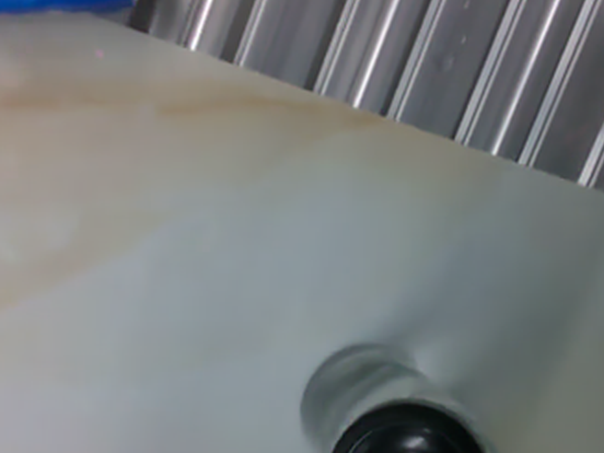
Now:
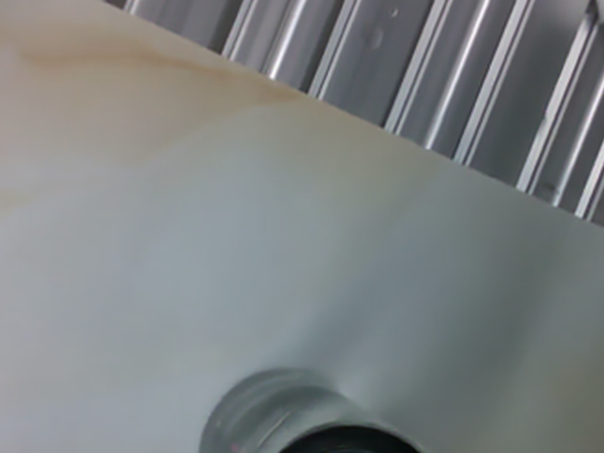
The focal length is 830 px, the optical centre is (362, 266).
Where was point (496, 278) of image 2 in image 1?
[557, 262]
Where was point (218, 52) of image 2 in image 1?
[311, 89]
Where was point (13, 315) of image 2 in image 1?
[157, 308]
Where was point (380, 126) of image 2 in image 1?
[450, 138]
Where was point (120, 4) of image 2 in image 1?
[232, 58]
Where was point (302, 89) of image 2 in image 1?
[382, 113]
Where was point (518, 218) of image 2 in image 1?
[578, 209]
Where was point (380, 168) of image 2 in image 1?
[451, 174]
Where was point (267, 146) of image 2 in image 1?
[353, 163]
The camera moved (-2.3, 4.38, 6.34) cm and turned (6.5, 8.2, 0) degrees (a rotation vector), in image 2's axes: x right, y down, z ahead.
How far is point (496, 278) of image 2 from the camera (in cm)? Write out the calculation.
Same point in image 1: (557, 262)
Lens distortion: small
Corrected for the turn = (557, 262) rotated by (-6.5, -8.2, 0) degrees = (436, 356)
Disparity in y = 356 − 278 = 78 px
Pixels from centre = 356 − 266 = 90 px
Depth = (focal length × move down − pixels from centre × move ahead) ÷ disparity = (830 × 4.38 − 90 × 6.34) ÷ 78 = (3635.4 − 570.6) ÷ 78 = 3064.8 ÷ 78 = 39.3 cm
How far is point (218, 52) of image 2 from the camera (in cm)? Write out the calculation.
Same point in image 1: (311, 89)
Lens distortion: small
Corrected for the turn = (311, 89) rotated by (-6.5, -8.2, 0) degrees = (192, 183)
Disparity in y = 183 − 52 = 131 px
Pixels from centre = 183 − 266 = -83 px
Depth = (focal length × move down − pixels from centre × move ahead) ÷ disparity = (830 × 4.38 − (-83) × 6.34) ÷ 131 = (3635.4 − (-526.22)) ÷ 131 = 4161.62 ÷ 131 = 31.8 cm
